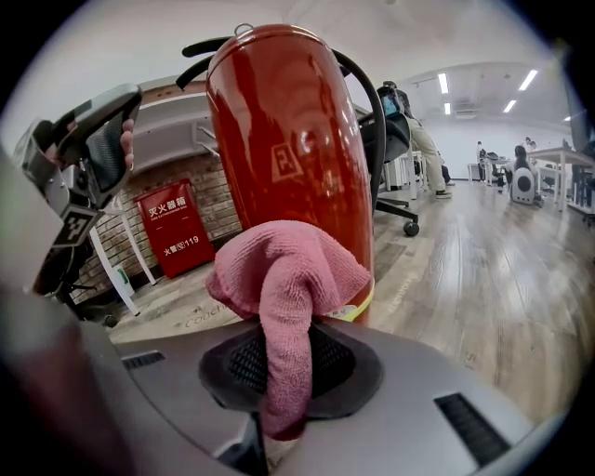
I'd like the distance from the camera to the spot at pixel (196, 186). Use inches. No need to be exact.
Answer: 32 inches
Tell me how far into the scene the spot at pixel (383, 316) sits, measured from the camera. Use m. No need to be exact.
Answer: 0.23 metres
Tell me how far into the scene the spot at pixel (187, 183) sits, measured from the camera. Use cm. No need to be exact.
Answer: 65 centimetres
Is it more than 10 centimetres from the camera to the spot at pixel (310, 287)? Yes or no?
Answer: No
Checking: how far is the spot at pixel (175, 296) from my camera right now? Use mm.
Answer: 485 millimetres
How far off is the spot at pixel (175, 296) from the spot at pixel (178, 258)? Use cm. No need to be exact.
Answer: 28 centimetres
